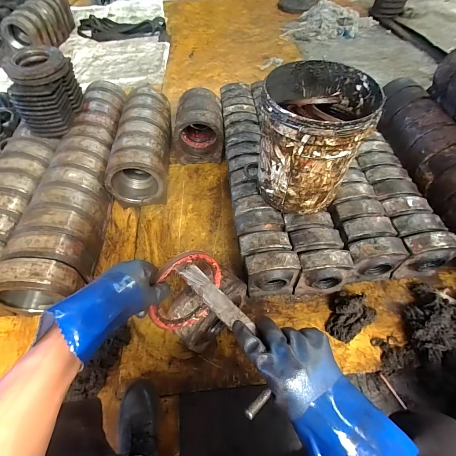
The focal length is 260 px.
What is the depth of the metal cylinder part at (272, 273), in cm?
86.4
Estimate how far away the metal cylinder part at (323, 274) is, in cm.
86.3
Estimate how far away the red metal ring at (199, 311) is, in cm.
49.3
